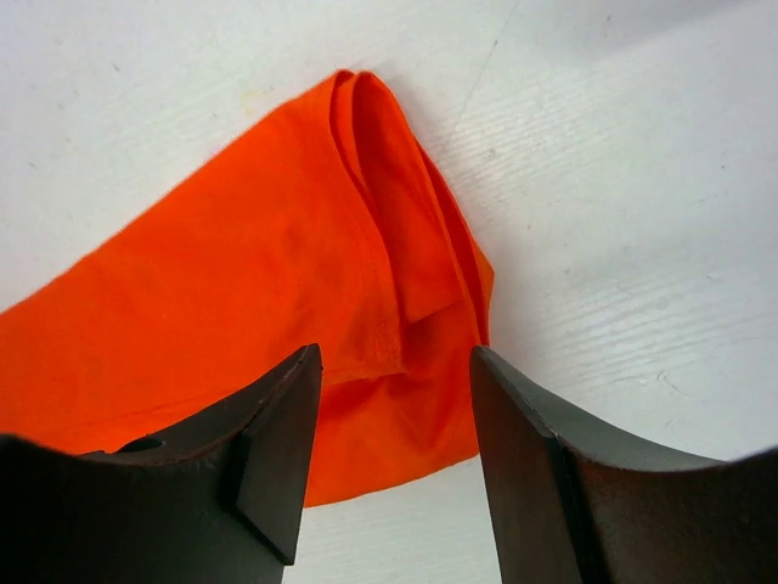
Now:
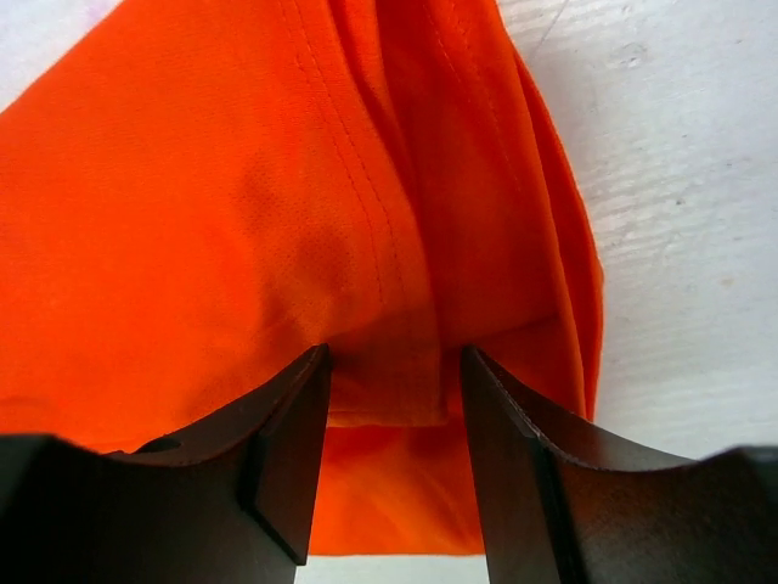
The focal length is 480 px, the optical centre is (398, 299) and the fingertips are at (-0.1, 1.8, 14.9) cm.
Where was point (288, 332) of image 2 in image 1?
[309, 316]
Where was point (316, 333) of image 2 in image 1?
[325, 316]
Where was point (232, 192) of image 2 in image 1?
[281, 237]
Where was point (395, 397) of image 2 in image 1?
[373, 354]
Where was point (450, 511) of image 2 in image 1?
[416, 438]
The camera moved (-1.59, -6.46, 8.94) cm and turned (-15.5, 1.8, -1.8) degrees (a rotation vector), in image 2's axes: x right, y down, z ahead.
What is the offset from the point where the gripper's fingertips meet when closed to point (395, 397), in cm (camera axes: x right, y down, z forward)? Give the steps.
Same point in image 1: (373, 354)
Lens distortion: small
With the camera's turn undone = (373, 354) rotated by (15.5, -1.8, 1.8) degrees = (358, 222)
Shift in y = 222 - 397 = -175 px
Pixels from centre = 222 - 299 = -77 px
Depth = (focal length * move down - pixels from centre * move ahead) / shift = (480 * (-6.46) - (-77) * 8.94) / (-175) = (-3100.8 - (-688.38)) / (-175) = -2412.42 / (-175) = 13.8 cm
Right of the camera = (x - centre x) * depth / focal length = (395 - 398) * 13.8 / 480 = -0.1 cm
Down from the camera = (y - centre y) * depth / focal length = (397 - 299) * 13.8 / 480 = 2.8 cm
From the fingertips = (right, down, depth) - fingertips = (-0.1, 2.8, 13.8) - (-0.1, 1.8, 14.9) = (0.0, 1.0, -1.1) cm
Is that point where the fingertips would close? yes
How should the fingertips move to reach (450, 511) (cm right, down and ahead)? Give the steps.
Same point in image 1: (416, 438)
Lens distortion: small
With the camera's turn undone = (416, 438) rotated by (15.5, -1.8, 1.8) degrees = (398, 305)
Shift in y = 305 - 511 = -206 px
Pixels from centre = 305 - 299 = 6 px
Depth = (focal length * move down - pixels from centre * move ahead) / shift = (480 * (-6.46) - 6 * 8.94) / (-206) = (-3100.8 - 53.64) / (-206) = -3154.44 / (-206) = 15.3 cm
Right of the camera = (x - centre x) * depth / focal length = (450 - 398) * 15.3 / 480 = 1.7 cm
Down from the camera = (y - centre y) * depth / focal length = (511 - 299) * 15.3 / 480 = 6.8 cm
From the fingertips = (right, down, depth) - fingertips = (1.7, 6.8, 15.3) - (-0.1, 1.8, 14.9) = (1.8, 5.0, 0.4) cm
Is that point where the fingertips would close? no
